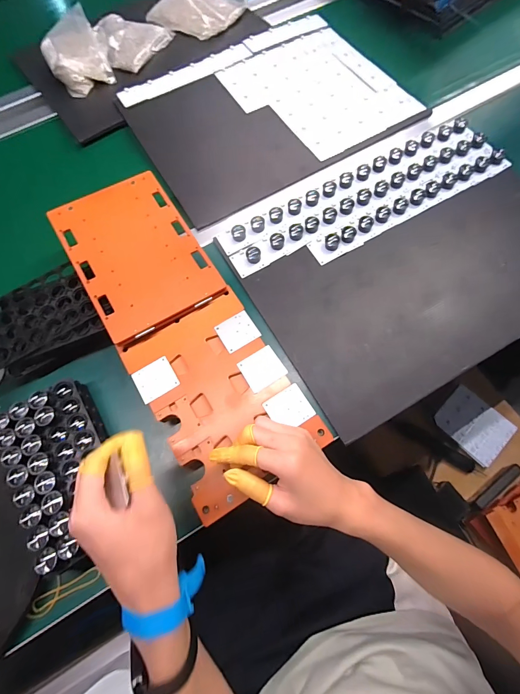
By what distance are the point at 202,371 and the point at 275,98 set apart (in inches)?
21.81

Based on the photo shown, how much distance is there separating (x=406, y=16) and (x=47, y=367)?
0.993m

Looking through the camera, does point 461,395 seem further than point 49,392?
Yes

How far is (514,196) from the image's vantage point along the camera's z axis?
50.5 centimetres

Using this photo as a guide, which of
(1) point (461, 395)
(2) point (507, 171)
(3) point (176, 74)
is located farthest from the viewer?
(1) point (461, 395)

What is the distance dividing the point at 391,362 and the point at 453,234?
0.225 meters

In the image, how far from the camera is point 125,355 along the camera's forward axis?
425mm

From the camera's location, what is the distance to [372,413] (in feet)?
1.352

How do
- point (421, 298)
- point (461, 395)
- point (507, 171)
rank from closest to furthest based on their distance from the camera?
point (421, 298) → point (507, 171) → point (461, 395)

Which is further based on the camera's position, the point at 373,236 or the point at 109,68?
the point at 109,68

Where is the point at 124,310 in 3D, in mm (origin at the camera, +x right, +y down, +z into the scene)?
(-173, -46, 423)

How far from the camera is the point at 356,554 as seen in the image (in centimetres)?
49.4

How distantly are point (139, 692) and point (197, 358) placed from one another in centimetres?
30.3

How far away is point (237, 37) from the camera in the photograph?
68.3 cm

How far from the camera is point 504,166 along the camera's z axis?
21.16 inches

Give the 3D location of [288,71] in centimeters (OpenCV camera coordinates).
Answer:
(5.6, -53.7, 64.4)

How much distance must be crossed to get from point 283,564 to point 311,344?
0.364m

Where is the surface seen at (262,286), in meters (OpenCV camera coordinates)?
(0.004, -0.089, 0.486)

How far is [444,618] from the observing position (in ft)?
1.525

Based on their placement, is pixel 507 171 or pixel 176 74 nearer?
pixel 507 171

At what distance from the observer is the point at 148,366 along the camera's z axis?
0.417 meters

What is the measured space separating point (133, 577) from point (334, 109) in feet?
2.458

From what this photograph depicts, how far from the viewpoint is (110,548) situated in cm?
25.0
